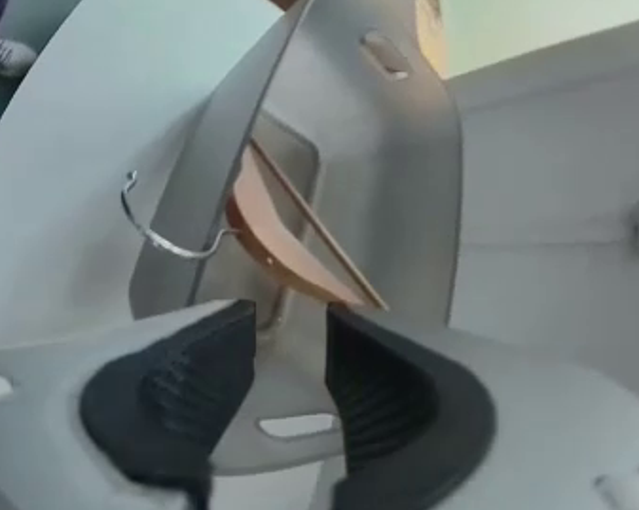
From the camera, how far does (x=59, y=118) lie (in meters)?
0.210

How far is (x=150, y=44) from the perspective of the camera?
0.254 m

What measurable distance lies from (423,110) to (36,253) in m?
0.480

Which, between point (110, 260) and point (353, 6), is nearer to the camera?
point (353, 6)

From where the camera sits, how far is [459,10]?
87.4cm

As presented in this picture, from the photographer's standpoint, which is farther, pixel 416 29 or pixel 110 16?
pixel 416 29

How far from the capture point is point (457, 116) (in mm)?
311

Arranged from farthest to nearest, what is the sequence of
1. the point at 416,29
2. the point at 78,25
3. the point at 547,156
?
the point at 416,29 → the point at 547,156 → the point at 78,25

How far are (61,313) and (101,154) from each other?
0.183m

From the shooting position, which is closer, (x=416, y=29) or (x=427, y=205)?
(x=427, y=205)

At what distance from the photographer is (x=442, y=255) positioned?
0.311 m

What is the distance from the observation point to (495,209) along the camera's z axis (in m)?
0.514

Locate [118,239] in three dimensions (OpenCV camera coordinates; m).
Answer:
(-0.223, -0.004, 0.282)

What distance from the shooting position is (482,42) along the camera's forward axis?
0.822m

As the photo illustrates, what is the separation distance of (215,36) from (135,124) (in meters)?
0.182

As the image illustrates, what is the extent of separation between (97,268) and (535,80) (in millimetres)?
783

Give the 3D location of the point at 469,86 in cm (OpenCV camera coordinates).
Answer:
(35.1, -35.2, 53.3)

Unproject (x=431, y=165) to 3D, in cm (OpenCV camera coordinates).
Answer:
(14.1, -10.4, 33.5)

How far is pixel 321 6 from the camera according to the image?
0.198 metres

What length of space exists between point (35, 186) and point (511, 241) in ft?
2.304

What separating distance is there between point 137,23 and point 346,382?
422mm

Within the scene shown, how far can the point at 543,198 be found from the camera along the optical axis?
449 mm

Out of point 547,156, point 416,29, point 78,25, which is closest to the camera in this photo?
point 78,25
